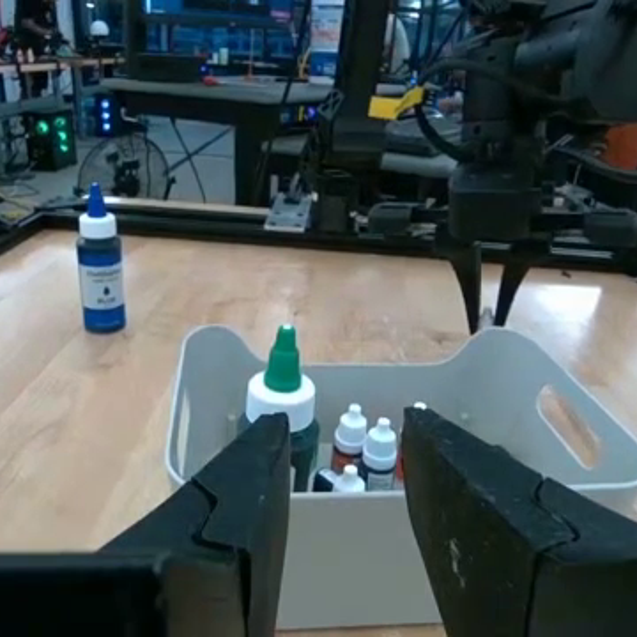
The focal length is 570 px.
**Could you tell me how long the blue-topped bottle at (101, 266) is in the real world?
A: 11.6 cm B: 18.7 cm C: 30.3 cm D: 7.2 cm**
A

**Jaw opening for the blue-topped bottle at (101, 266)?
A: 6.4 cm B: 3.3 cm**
B

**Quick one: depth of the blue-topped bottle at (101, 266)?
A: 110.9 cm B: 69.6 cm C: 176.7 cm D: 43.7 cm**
D

